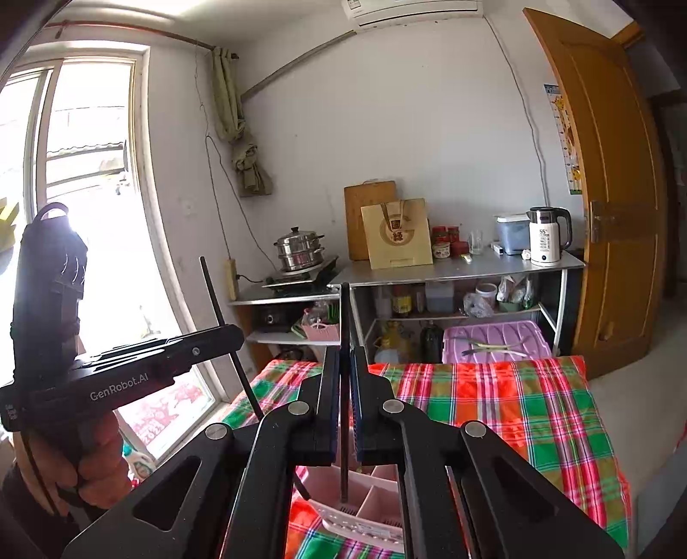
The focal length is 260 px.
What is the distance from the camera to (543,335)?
1098 millimetres

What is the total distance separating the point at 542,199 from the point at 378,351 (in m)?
1.311

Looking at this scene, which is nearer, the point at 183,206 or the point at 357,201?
the point at 183,206

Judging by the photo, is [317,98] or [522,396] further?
[317,98]

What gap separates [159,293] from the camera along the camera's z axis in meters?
1.186

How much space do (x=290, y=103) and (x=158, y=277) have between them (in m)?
1.324

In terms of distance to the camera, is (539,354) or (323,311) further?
(323,311)

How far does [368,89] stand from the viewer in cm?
122.7

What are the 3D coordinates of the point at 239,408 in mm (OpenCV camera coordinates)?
(-232, 271, 526)

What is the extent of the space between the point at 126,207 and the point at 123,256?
343 mm

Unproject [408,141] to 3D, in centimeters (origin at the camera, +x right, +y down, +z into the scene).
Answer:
(37.8, -82.0, 128.1)

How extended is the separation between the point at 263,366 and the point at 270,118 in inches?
65.76

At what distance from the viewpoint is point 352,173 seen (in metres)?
1.458

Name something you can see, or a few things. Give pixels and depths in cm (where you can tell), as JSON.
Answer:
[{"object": "window", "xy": [86, 215]}, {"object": "caddy", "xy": [369, 495], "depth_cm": 21.4}]

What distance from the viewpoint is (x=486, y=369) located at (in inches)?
19.15

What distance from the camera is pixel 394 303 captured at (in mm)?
1486

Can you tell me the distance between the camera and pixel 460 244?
1.295 meters

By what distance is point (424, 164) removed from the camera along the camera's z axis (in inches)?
51.25
